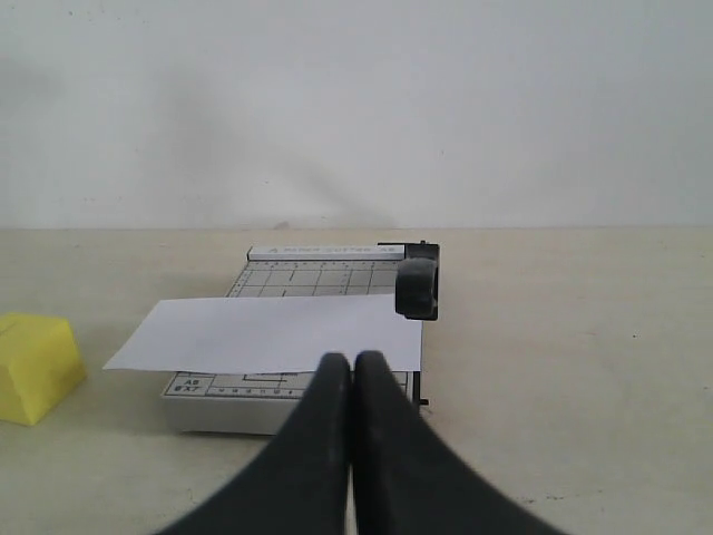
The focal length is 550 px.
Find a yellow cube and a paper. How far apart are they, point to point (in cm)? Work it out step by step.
Yellow cube: at (40, 362), depth: about 43.1 cm
Paper: at (221, 334), depth: about 45.4 cm
Gap in the image plane: about 13.5 cm
Depth gap = 45.4 - 43.1 = 2.3 cm
Straight-line distance = sqrt(gap in the image plane^2 + depth gap^2) = sqrt(13.5^2 + 2.3^2) = 13.7 cm
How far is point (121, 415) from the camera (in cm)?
43.6
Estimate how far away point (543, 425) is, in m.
0.392
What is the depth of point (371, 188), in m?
0.696
